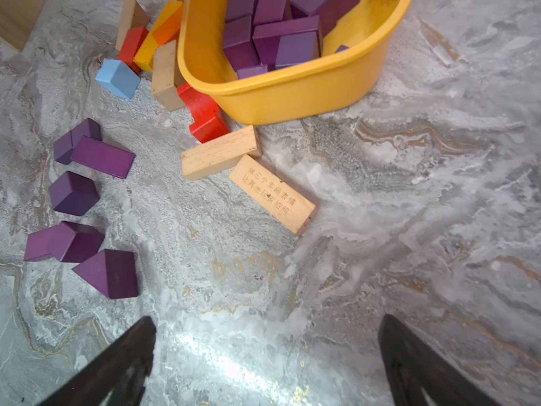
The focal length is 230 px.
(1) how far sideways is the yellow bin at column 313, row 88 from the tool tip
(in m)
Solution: From here, 0.033 m to the right.
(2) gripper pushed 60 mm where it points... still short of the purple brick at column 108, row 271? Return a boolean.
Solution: true
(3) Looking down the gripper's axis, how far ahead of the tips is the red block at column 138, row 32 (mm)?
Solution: 297 mm in the pointing direction.
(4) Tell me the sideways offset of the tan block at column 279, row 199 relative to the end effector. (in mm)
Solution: Close to 11 mm to the right.
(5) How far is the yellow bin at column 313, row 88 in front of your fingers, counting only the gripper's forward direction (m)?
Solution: Roughly 0.110 m.
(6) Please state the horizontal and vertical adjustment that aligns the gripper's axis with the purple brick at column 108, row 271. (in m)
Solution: Move the gripper 0.132 m to the left and 0.049 m down.
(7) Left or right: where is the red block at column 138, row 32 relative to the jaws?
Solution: Confirmed: left.
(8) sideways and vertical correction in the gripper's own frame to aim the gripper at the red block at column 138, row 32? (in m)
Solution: In gripper coordinates, pointing the fingers straight at the red block at column 138, row 32 calls for a shift of 0.169 m to the left and 0.137 m up.
